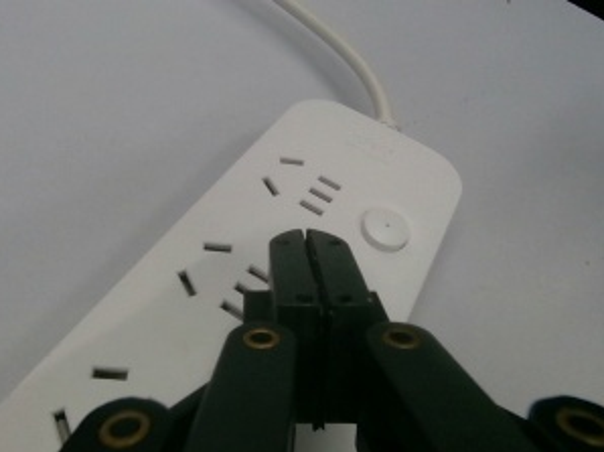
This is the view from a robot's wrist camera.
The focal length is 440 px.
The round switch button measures 14 millimeters across.
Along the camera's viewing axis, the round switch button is 129 millimeters out.
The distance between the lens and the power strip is 143 millimeters.
